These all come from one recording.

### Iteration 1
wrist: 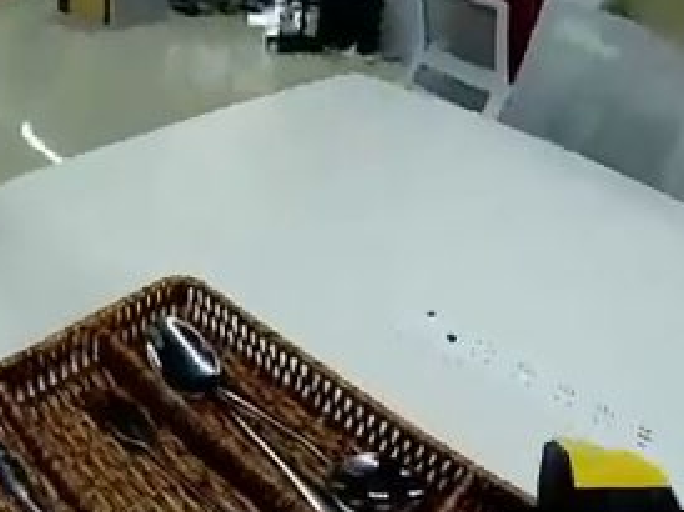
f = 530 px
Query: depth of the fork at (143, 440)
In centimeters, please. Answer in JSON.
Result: {"value_cm": 31.3}
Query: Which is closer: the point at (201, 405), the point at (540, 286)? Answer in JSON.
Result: {"value": "point at (201, 405)"}
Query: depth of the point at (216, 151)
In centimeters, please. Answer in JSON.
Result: {"value_cm": 68.9}

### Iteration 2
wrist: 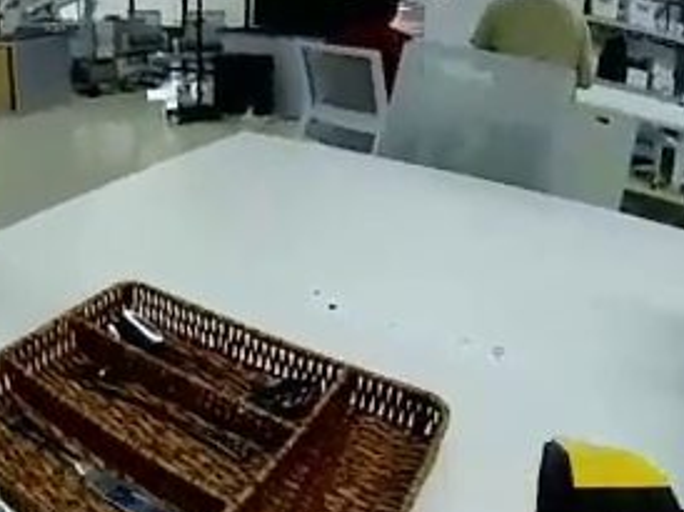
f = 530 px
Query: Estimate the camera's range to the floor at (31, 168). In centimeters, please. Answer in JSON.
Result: {"value_cm": 328.0}
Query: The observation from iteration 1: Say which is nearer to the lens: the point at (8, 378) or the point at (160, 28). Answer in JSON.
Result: {"value": "point at (8, 378)"}
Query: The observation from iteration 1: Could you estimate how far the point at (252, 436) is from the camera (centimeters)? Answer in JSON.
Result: {"value_cm": 33.4}
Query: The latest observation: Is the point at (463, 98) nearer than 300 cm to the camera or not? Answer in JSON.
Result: {"value": true}
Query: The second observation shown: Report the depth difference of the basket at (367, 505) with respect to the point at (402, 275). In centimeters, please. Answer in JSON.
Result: {"value_cm": -33.2}
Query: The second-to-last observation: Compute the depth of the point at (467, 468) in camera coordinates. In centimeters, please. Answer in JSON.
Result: {"value_cm": 28.7}
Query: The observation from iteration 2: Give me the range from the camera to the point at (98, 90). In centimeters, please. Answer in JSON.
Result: {"value_cm": 541.7}
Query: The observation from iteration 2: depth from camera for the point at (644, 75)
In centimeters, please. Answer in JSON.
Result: {"value_cm": 443.7}
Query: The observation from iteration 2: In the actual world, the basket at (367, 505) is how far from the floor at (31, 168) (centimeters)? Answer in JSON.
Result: {"value_cm": 375.7}
